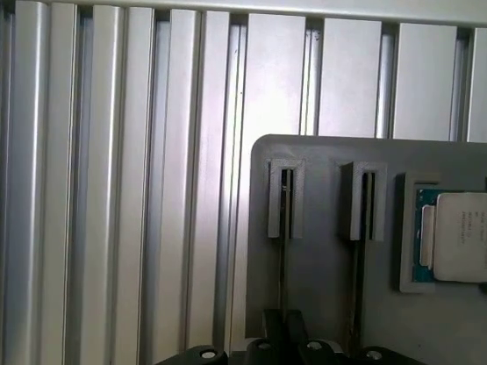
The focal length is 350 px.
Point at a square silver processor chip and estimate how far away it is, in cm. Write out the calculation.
Position in the image: (473, 236)
Opposite edges: (472, 281), (475, 193)
Apparent span = √((475 - 472)² + (281 - 193)²) = 88 px
Actual span ≈ 4.2 cm
Depth = focal length × actual span / apparent span = 350 × 4.2 / 88 = 16.7 cm
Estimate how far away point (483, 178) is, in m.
0.17
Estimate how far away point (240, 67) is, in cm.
18.4
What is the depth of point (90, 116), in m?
0.18
